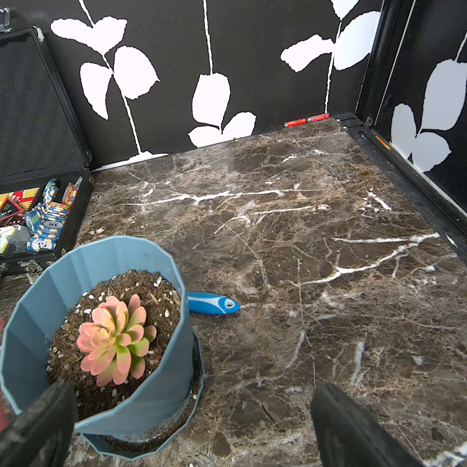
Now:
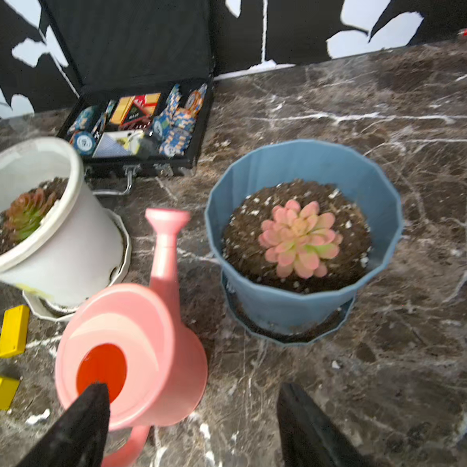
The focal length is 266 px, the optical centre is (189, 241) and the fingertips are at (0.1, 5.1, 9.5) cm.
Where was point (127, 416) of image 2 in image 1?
out of view
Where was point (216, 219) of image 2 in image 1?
[34, 329]
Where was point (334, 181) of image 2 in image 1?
[158, 269]
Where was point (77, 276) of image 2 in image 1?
out of view
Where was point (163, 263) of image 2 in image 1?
out of view
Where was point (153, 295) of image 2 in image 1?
out of view
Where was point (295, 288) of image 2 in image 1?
[113, 397]
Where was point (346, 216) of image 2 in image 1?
[165, 305]
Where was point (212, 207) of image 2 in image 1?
[22, 315]
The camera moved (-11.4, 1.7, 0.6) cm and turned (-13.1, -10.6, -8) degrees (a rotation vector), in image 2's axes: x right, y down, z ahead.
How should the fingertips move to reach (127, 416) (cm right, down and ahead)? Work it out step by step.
Same point in image 1: out of view, so can't triangulate
Depth by eye: about 16.9 cm
Right of the camera: about -3.9 cm
Down from the camera: about 10.3 cm
From the fingertips = (right, down, depth) - fingertips = (-3.9, 10.3, 16.9) - (0.1, 5.1, 9.5) = (-4.0, 5.2, 7.4) cm
Would the fingertips close on that exact spot? no
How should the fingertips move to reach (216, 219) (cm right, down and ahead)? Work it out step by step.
Same point in image 1: (34, 329)
Lens distortion: small
With the camera's turn undone = (34, 329) rotated by (13.1, 10.6, 8) degrees = (93, 245)
Parallax in x = 93 - 216 = -123 px
Pixels from centre = 93 - 189 = -96 px
Depth = (focal length * move right - pixels from centre * move ahead) / parallax = (266 * (-11.4) - (-96) * 0.6) / (-123) = (-3032.4 - (-57.6)) / (-123) = -2974.8 / (-123) = 24.2 cm
Right of the camera = (x - centre x) * depth / focal length = (216 - 189) * 24.2 / 266 = 2.5 cm
Down from the camera = (y - centre y) * depth / focal length = (219 - 241) * 24.2 / 266 = -2.0 cm
From the fingertips = (right, down, depth) - fingertips = (2.5, -2.0, 24.2) - (0.1, 5.1, 9.5) = (2.4, -7.1, 14.7) cm
Would the fingertips close on that exact spot? no
